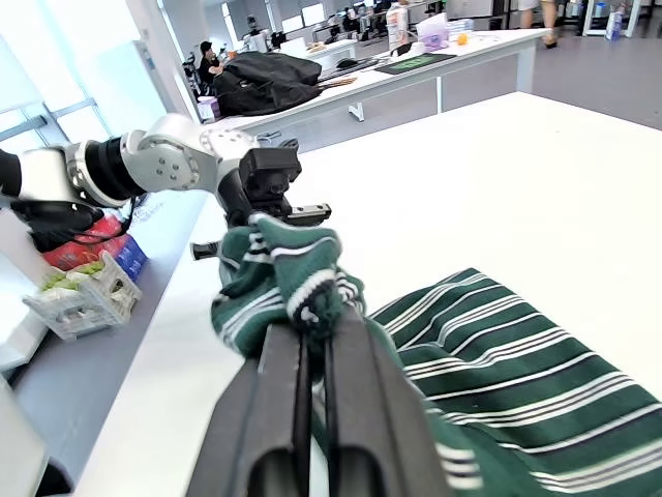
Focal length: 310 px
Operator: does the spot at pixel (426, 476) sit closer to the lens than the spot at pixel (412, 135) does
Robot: yes
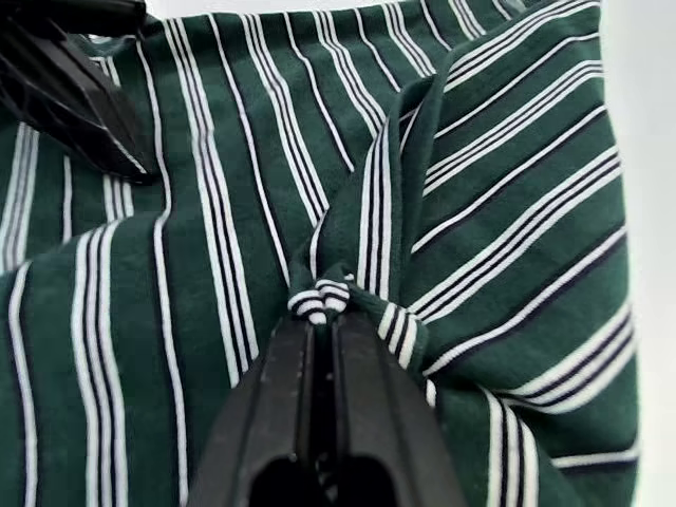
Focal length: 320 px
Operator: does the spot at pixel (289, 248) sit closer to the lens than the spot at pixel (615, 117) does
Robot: yes
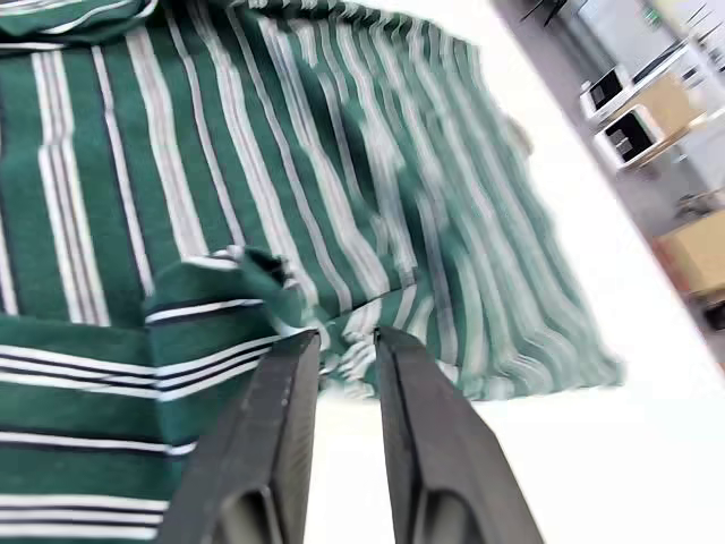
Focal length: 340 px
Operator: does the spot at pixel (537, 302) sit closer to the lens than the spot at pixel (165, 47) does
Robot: no
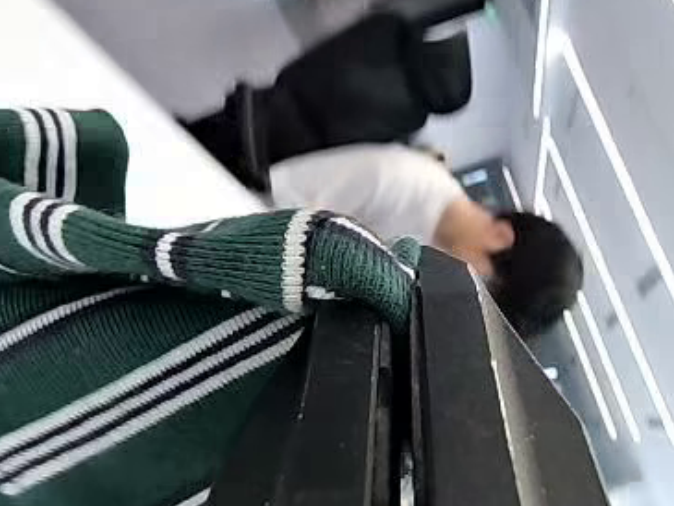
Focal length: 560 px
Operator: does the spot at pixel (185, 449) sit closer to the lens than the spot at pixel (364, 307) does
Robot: no
